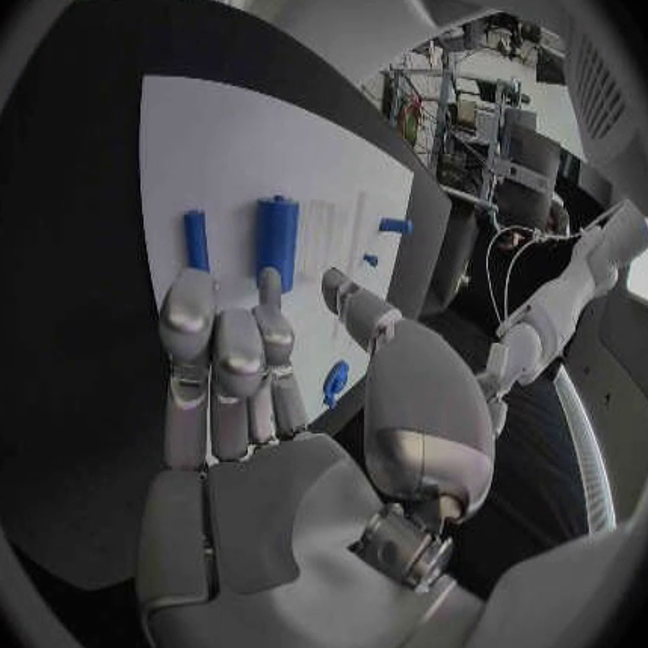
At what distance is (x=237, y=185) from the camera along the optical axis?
0.420 feet

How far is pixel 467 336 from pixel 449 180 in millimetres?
1949

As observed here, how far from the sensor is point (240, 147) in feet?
0.385

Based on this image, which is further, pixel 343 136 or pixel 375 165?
pixel 375 165

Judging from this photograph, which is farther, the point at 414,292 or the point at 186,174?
the point at 414,292

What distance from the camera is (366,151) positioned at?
207 mm

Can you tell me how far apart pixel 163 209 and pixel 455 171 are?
1538 mm

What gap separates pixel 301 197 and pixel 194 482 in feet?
0.609

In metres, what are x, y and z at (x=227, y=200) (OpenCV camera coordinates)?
(-0.070, -0.073, 0.127)

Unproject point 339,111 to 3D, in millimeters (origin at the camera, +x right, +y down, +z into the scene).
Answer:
(18, -175, 164)

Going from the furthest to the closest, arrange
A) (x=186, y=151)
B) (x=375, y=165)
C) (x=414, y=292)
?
(x=414, y=292)
(x=375, y=165)
(x=186, y=151)

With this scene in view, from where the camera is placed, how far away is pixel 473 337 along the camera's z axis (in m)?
2.427

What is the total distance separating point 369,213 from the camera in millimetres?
248

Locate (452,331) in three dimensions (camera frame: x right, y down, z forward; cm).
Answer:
(165.2, 8.3, 231.8)

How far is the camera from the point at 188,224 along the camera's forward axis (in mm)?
103

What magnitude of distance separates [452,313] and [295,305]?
320.5cm

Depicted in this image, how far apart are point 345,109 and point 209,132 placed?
0.146m

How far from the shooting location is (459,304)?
2.741 m

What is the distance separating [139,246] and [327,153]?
0.174 meters

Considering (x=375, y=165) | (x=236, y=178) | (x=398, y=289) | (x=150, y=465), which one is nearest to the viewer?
(x=236, y=178)

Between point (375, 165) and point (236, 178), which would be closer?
point (236, 178)

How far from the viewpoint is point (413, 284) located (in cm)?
53.7

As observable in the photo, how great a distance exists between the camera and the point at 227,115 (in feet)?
0.329
